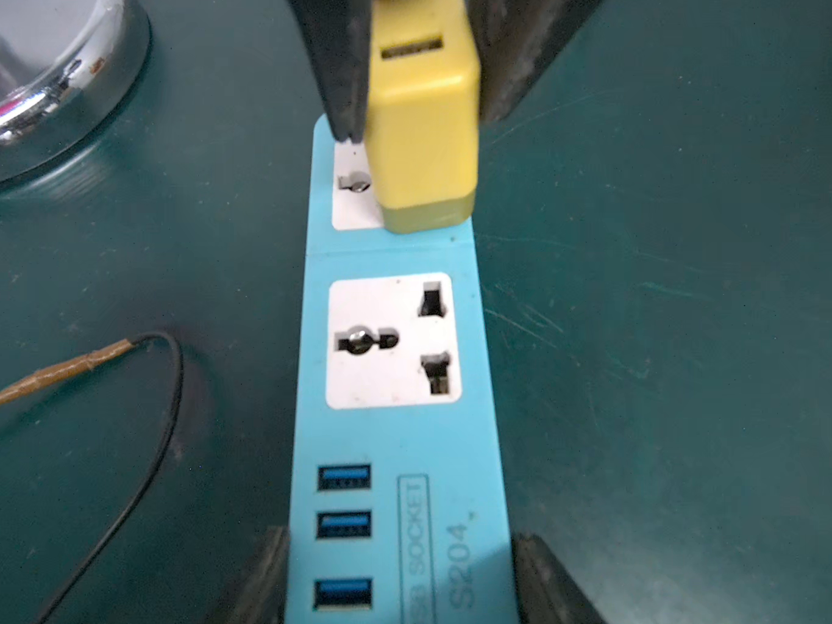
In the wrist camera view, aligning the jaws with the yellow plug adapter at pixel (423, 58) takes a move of 0 centimeters right and 10 centimeters up.
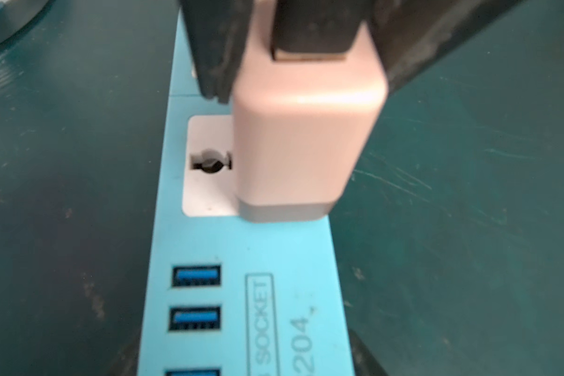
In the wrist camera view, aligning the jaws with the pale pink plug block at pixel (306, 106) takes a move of 1 centimeter right and 7 centimeters up.
